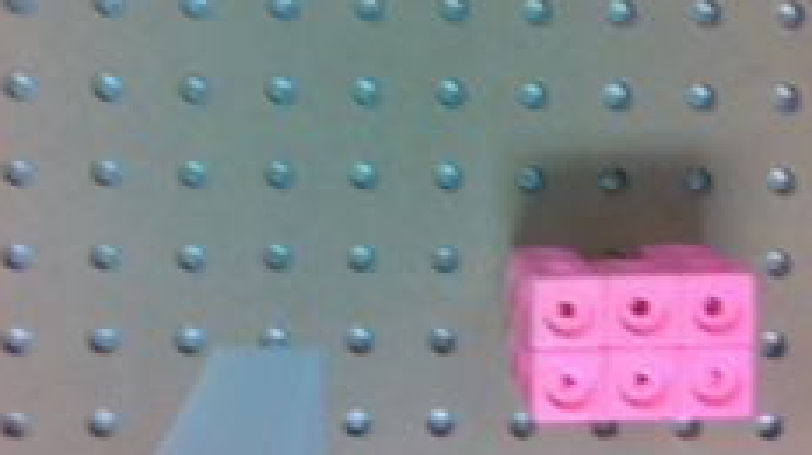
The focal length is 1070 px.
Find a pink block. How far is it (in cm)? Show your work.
Position in the image: (719, 376)
Endpoints: (684, 381), (750, 381)
Size in the image = 750 - 684 = 66 px
True size ≈ 1.8 cm
Distance from the camera = focal length × true size / size in the image = 1070 × 1.8 / 66 = 29.2 cm
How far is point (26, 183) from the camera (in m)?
0.316
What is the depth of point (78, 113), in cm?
31.6
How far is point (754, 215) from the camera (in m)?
0.327
